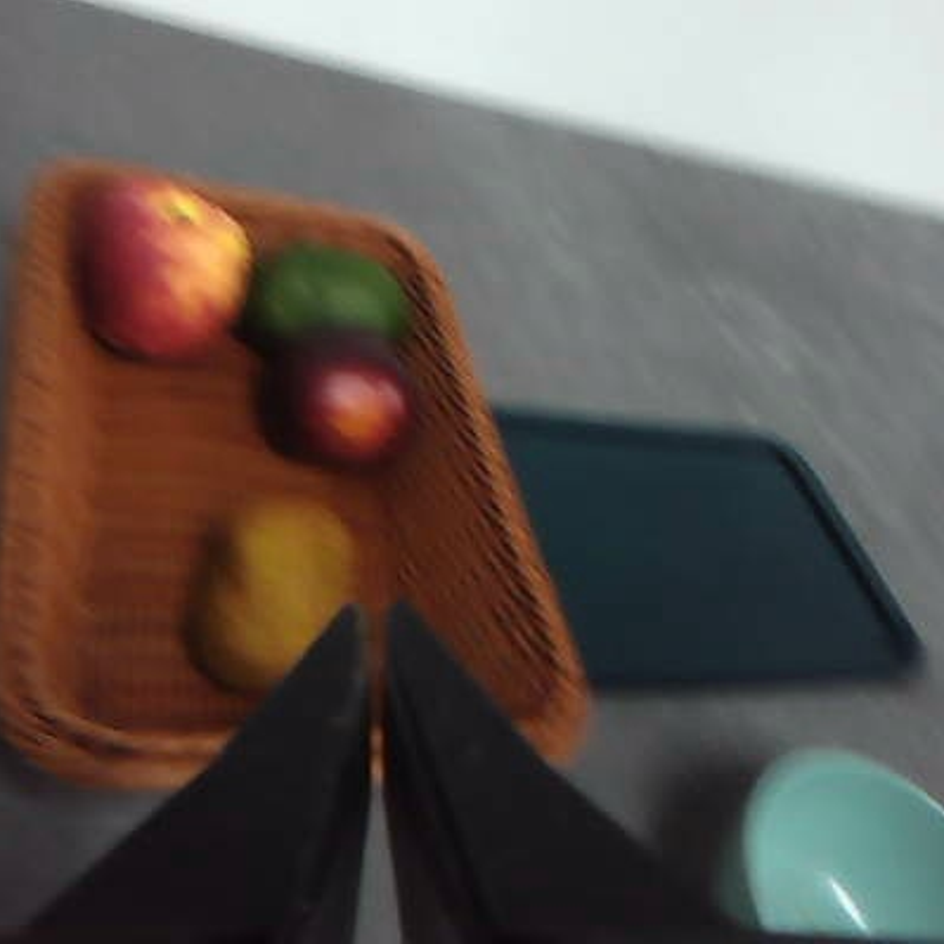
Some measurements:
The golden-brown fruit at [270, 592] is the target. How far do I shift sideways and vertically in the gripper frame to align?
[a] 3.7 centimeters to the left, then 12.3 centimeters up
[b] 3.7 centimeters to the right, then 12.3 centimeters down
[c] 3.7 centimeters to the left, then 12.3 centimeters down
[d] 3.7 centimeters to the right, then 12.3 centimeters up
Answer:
[c]
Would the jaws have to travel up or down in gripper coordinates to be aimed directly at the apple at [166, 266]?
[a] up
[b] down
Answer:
[b]
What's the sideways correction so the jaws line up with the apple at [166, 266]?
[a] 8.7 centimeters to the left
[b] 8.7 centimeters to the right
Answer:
[a]
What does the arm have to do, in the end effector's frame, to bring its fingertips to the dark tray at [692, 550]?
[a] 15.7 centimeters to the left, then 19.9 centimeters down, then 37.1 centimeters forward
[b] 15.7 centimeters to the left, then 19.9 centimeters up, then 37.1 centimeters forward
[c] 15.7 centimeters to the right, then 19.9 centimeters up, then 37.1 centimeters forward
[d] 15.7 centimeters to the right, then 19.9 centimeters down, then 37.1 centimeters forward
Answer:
[d]
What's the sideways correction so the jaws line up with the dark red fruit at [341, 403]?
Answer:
1.6 centimeters to the left
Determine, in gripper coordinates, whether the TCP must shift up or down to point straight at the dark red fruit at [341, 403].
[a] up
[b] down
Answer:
[b]
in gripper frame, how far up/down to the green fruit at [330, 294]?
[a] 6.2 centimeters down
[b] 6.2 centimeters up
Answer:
[a]
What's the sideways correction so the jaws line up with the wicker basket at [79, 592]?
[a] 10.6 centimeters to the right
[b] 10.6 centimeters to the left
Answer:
[b]
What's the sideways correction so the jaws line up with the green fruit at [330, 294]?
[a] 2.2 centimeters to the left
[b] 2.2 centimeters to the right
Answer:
[a]
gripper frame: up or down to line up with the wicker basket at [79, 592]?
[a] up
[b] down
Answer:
[b]
